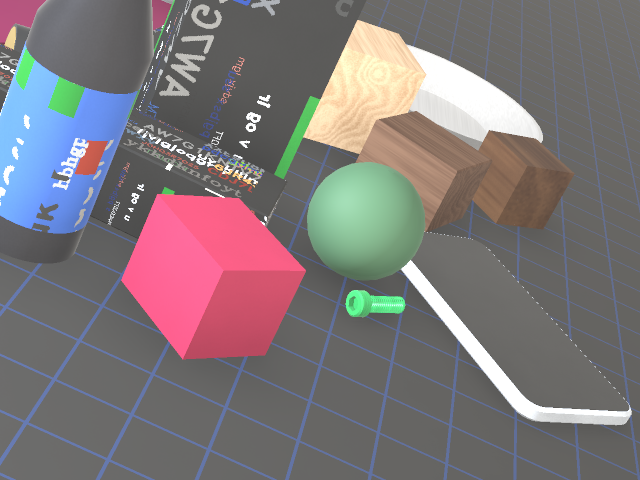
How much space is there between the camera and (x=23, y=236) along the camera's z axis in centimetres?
55.1

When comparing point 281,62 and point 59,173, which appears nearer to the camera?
point 59,173

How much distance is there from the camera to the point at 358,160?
76.5 centimetres

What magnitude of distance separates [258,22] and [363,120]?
191 millimetres

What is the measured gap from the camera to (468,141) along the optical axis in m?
0.87

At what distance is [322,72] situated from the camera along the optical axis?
2.086 ft

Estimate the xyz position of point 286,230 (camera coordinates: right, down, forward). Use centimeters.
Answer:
(-1.7, -0.5, 68.3)

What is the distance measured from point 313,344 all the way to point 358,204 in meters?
0.07

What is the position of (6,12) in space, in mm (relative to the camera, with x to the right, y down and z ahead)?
(-172, -125, 756)

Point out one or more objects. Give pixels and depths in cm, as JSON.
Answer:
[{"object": "block", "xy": [428, 163], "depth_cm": 74.4}, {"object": "bolt", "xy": [372, 304], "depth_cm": 63.4}]

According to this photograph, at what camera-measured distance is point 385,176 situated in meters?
0.64

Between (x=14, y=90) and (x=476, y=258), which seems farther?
(x=476, y=258)

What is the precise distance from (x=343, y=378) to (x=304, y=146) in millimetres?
236

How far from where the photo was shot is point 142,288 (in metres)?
0.56

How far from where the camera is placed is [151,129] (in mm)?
623

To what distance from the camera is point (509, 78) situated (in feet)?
3.59

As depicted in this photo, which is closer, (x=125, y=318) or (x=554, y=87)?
(x=125, y=318)

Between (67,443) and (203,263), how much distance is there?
0.10 metres
